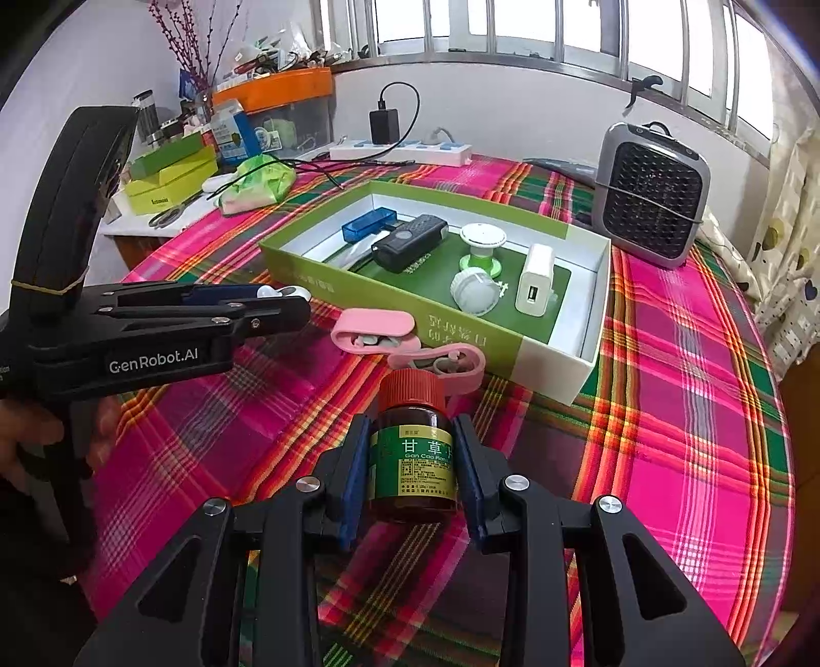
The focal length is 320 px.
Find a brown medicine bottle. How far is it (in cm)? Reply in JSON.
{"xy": [411, 480], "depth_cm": 9.3}
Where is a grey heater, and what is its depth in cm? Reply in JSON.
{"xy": [653, 181], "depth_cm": 19.4}
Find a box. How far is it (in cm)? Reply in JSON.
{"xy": [556, 367], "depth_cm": 14.0}
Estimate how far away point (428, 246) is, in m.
0.244
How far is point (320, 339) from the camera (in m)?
0.196
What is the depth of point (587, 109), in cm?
42.0
